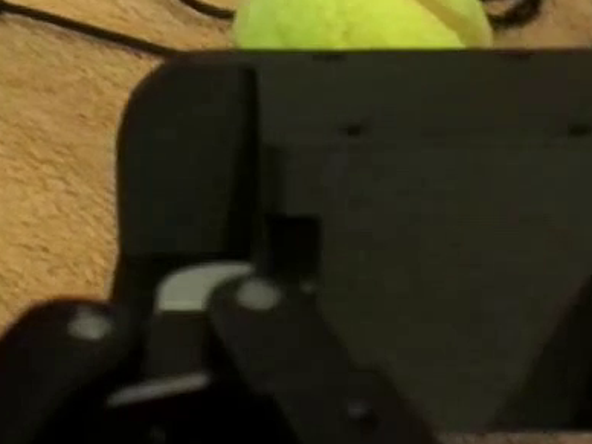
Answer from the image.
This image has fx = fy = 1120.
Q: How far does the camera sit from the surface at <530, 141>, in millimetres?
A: 148 mm
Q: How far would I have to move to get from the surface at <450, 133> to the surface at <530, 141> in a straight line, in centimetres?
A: 1.0 cm
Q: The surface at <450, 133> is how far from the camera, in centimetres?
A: 14.9 cm
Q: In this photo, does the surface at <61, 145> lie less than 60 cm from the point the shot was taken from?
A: yes
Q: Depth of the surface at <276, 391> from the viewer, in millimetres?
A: 101 mm
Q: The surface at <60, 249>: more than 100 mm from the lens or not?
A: yes
